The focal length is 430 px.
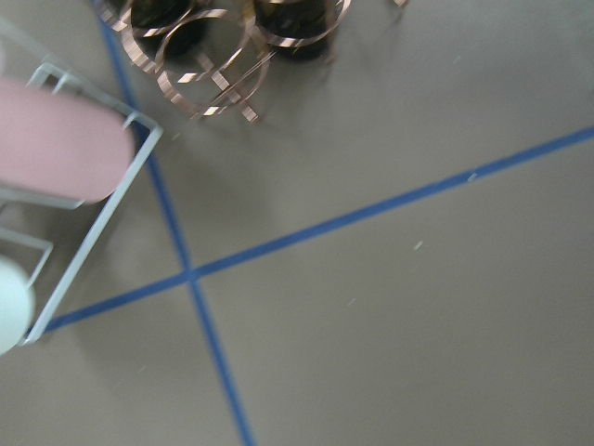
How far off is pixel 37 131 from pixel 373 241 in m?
0.263

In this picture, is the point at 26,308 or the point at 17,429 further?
the point at 17,429

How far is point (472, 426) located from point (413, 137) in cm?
24.7

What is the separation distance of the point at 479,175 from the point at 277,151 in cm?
17.9

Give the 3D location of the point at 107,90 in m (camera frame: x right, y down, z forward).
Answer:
(-0.179, -0.127, 0.406)

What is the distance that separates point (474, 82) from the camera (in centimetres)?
38.4

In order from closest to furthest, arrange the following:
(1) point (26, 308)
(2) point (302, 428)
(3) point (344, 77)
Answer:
1. (1) point (26, 308)
2. (2) point (302, 428)
3. (3) point (344, 77)

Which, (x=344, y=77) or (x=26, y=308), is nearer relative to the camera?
(x=26, y=308)

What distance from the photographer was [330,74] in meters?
0.394

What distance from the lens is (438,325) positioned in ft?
1.195

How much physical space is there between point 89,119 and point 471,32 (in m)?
0.330

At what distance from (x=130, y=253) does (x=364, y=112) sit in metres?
0.245

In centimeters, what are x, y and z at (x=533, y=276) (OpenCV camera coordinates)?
(19.8, 4.3, 36.3)

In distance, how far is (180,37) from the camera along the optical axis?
40.0 centimetres

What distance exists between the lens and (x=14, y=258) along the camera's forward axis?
1.287ft

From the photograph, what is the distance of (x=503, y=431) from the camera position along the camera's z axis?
35.2cm

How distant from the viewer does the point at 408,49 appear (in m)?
0.391

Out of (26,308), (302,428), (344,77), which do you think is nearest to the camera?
(26,308)

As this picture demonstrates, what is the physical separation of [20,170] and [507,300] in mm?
376

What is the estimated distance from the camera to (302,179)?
0.385 meters

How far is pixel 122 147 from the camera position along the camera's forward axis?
1.052ft

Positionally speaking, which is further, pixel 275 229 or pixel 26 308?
pixel 275 229

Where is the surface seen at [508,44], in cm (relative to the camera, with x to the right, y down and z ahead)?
(18.9, -16.3, 38.6)
